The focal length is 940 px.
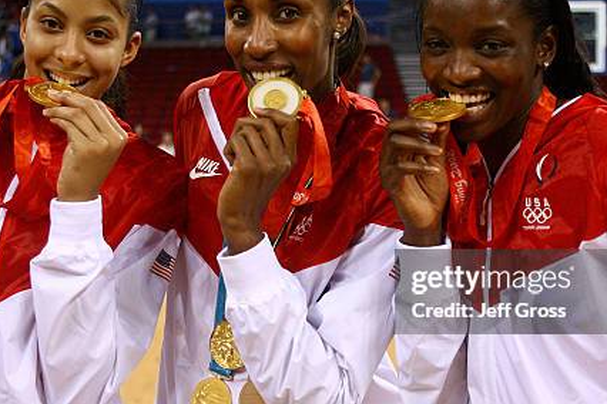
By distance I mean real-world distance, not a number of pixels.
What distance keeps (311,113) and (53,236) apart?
457 mm

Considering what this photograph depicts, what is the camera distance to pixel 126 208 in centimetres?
165

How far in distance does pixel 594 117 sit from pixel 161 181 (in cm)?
76

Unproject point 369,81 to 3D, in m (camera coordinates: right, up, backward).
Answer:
(0.86, 1.57, -12.26)

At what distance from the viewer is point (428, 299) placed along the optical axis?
4.93 ft

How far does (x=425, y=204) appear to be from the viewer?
1.48m

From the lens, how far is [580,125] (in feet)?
4.83

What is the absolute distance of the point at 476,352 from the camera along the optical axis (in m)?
1.50

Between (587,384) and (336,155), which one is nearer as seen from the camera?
(587,384)

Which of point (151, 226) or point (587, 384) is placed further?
point (151, 226)

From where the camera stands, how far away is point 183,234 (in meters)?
1.76

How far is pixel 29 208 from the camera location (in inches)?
62.0

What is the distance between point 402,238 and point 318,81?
13.5 inches

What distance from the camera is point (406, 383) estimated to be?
5.14 ft

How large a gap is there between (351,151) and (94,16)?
52 cm

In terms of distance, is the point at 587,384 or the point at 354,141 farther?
the point at 354,141

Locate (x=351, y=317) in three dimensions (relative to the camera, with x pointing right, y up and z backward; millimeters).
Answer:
(79, -193, -1565)

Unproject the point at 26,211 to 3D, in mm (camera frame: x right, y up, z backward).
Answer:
(-462, -15, -1578)

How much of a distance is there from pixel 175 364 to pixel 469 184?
0.62 meters

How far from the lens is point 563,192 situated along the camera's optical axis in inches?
56.7

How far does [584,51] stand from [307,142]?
51 centimetres
